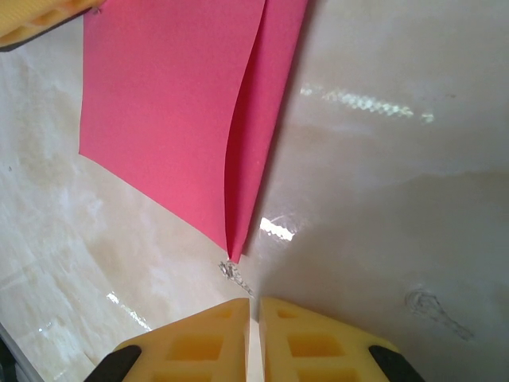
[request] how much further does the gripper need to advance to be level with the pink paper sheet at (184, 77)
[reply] 27 millimeters
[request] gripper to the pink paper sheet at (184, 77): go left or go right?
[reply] Left
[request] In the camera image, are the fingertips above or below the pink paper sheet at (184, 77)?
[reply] Below
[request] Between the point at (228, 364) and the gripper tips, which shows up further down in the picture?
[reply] The point at (228, 364)
